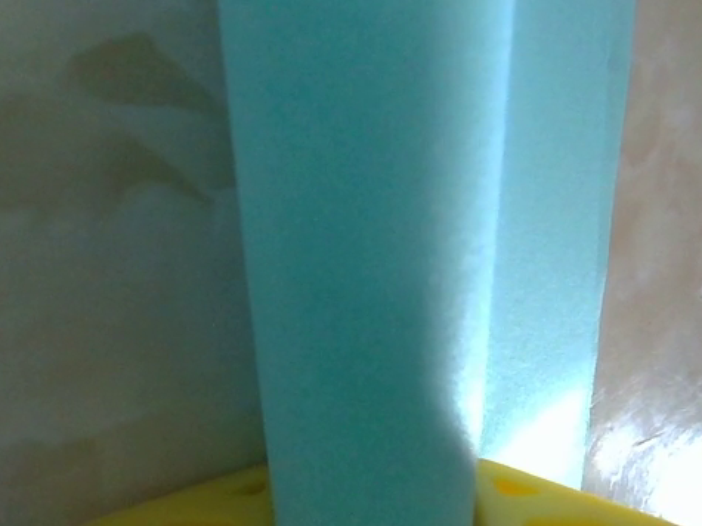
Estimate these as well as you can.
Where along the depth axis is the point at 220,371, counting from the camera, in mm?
I'd say 81 mm.
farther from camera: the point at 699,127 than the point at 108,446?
Yes
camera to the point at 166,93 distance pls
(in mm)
Looks like 67 mm.
